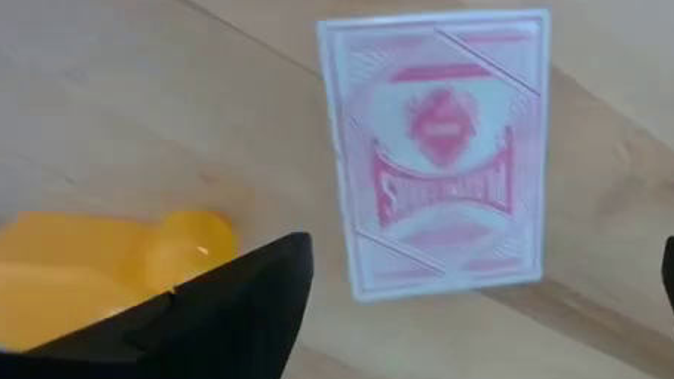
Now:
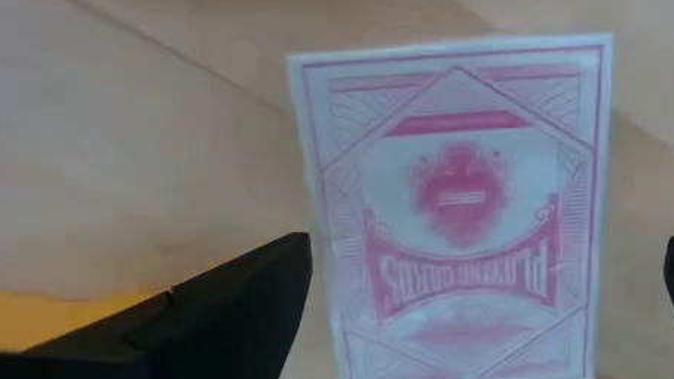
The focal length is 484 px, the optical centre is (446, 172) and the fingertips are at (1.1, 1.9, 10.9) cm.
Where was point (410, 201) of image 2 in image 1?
[405, 131]
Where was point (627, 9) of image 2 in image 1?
out of view
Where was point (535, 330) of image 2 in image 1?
[497, 233]
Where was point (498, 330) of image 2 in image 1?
[469, 232]
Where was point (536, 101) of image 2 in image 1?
[496, 58]
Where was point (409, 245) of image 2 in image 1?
[404, 166]
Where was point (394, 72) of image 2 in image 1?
[394, 34]
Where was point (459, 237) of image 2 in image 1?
[441, 159]
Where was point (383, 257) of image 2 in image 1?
[385, 175]
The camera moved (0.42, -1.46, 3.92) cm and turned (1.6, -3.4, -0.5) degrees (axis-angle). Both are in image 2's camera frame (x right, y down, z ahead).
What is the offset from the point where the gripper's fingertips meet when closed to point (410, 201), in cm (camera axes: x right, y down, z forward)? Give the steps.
Match in image 1: (405, 131)
Lens distortion: small
Without the rotation = (405, 131) rotated by (-1.6, 3.4, 0.5) degrees = (434, 144)
Shift in y = 144 − 201 = -57 px
Pixels from centre = 144 − 172 = -28 px
Depth = (focal length × move down − pixels from centre × move ahead) ÷ shift = (484 × (-1.46) − (-28) × 3.92) ÷ (-57) = (-706.64 − (-109.76)) ÷ (-57) = -596.88 ÷ (-57) = 10.5 cm
Right of the camera = (x − centre x) × depth ÷ focal length = (410 − 446) × 10.5 ÷ 484 = -0.8 cm
Down from the camera = (y − centre y) × depth ÷ focal length = (201 − 172) × 10.5 ÷ 484 = 0.6 cm
From the fingertips = (right, down, depth) − fingertips = (-0.8, 0.6, 10.5) − (1.1, 1.9, 10.9) = (-1.9, -1.3, -0.4) cm
Between the fingers? maybe
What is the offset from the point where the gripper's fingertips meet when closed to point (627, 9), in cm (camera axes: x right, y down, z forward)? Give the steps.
Match in image 1: out of view, so can't triangulate
Estimated depth ≈ 11.1 cm
Right of the camera = (x − centre x) × depth ÷ focal length = (627 − 446) × 11.1 ÷ 484 = 4.2 cm
Down from the camera = (y − centre y) × depth ÷ focal length = (9 − 172) × 11.1 ÷ 484 = -3.7 cm
From the fingertips = (right, down, depth) − fingertips = (4.2, -3.7, 11.1) − (1.1, 1.9, 10.9) = (3.1, -5.6, 0.2) cm
Between the fingers? no
